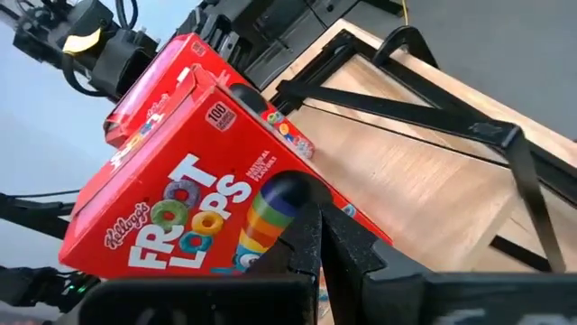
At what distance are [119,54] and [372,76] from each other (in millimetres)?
383

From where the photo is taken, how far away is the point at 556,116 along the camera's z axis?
3.675 ft

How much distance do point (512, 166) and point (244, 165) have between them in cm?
11.0

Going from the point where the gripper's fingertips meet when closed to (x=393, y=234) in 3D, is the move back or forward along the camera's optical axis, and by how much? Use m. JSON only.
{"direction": "forward", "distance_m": 0.050}

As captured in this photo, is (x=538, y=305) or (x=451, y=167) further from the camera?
(x=451, y=167)

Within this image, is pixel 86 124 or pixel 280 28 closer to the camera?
pixel 86 124

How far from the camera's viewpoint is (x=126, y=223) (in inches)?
3.57

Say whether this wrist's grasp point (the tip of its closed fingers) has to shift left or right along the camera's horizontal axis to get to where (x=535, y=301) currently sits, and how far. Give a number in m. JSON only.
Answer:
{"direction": "right", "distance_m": 0.018}

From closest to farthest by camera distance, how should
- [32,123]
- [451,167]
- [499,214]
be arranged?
[499,214]
[451,167]
[32,123]

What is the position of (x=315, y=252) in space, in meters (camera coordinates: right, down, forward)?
(0.004, 0.021, 0.068)

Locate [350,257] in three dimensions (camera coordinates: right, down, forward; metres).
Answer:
(0.012, 0.022, 0.067)

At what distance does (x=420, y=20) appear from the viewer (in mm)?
2001

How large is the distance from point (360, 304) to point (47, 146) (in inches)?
115.24

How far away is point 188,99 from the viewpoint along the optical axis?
0.094 m

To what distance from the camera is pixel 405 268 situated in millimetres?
60

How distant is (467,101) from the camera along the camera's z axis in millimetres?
347

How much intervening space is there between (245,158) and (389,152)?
12.6 centimetres

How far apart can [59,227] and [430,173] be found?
0.778 meters

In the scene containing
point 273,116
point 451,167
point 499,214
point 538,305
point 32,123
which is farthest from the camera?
point 32,123

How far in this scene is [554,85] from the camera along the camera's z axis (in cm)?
118.3

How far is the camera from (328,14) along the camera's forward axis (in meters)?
2.659

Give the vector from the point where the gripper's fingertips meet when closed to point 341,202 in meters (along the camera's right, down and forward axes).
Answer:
(0.009, -0.001, 0.016)

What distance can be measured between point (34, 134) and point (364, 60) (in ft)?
8.775

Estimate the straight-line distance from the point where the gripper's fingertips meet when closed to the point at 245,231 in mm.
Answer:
30

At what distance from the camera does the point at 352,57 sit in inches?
22.90

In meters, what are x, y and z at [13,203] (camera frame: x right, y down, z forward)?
(-0.573, 0.084, 0.590)

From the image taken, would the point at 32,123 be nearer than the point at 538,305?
No
